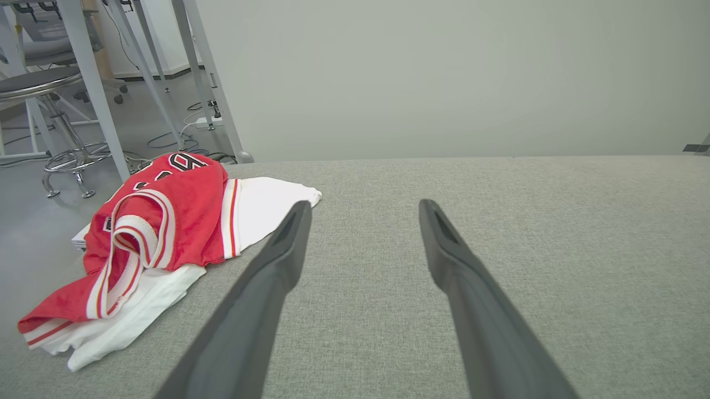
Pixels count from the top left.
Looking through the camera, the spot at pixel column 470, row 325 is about 0.063 metres away.
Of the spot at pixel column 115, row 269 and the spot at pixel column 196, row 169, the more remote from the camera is the spot at pixel column 196, row 169.
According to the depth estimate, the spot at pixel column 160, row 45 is 2.419 metres from the camera.
